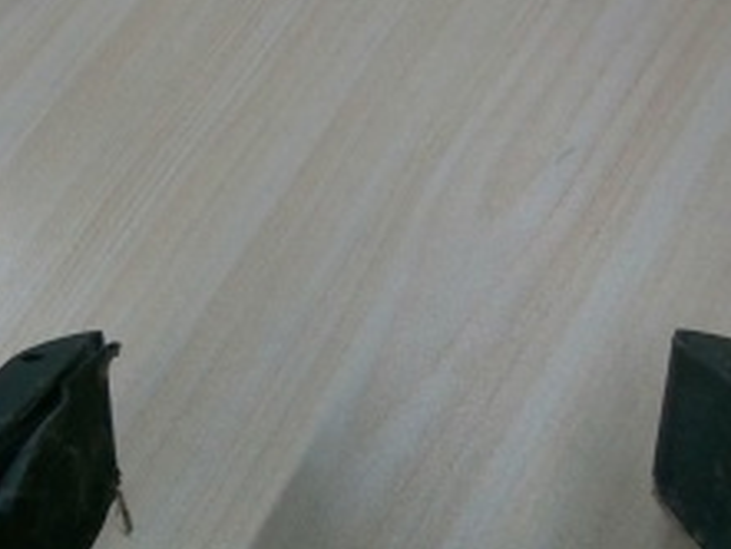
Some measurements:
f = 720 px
Question: Which one is deeper in the image, the point at (501, 110) or the point at (415, 448)?
Answer: point at (501, 110)

Question: depth check: the point at (104, 130) beyond the point at (702, 176)? Return a boolean.
Answer: true

Question: Find out if the point at (153, 348) is farther than 30 cm from the camera
Return a boolean.
Answer: false

